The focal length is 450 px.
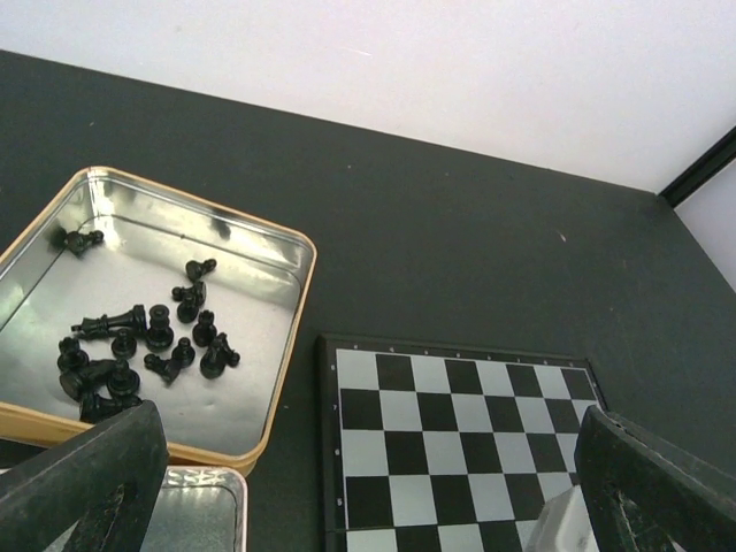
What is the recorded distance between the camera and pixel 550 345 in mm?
464

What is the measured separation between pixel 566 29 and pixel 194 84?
1.480ft

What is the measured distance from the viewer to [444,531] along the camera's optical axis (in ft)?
0.983

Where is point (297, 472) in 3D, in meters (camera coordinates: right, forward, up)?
(-0.049, 0.305, -0.131)

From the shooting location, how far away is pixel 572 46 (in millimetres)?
562

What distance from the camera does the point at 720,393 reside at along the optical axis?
0.516 meters

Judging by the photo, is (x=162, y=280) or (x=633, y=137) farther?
(x=633, y=137)

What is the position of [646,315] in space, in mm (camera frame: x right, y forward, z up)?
(346, 558, -46)

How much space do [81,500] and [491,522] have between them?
1.016 feet

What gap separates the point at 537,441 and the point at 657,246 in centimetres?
46.2

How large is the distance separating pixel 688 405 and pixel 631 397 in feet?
0.263

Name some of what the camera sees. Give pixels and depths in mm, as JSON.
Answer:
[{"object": "board", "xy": [460, 414], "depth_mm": 359}]

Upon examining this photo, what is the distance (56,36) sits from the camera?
0.461 meters

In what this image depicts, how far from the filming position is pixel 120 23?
46.0 centimetres

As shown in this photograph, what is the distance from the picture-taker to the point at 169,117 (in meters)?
0.476

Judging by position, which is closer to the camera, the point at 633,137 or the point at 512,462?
the point at 512,462

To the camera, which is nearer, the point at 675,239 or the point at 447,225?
the point at 447,225

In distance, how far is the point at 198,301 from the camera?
1.122 ft
